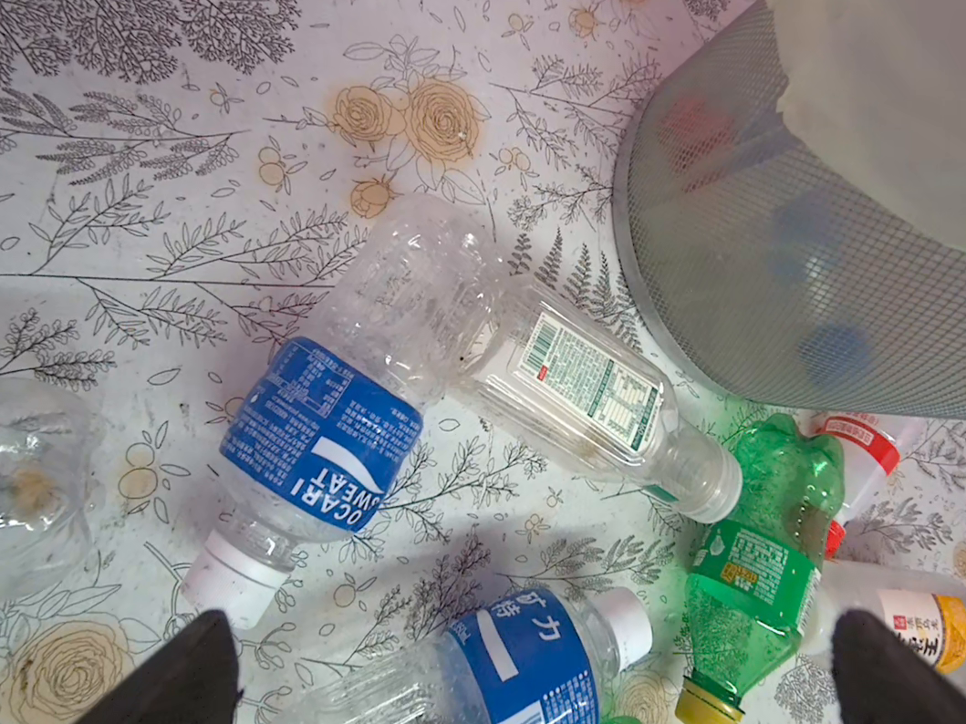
Input: Where would you grab the green bottle seen at (757, 560), its right or left side, to pull it out toward the nearest side edge of the image?
Output: right
Input: If paint floods the photo upward from the bottom, does the yellow cap seen at (714, 719) stay clear of it longer than the green bottle seen at (757, 560)?
Output: no
Input: If your eyes travel up the frame, which of the yellow cap seen at (714, 719) or the green bottle seen at (757, 560) is the final one they meet?
Output: the green bottle
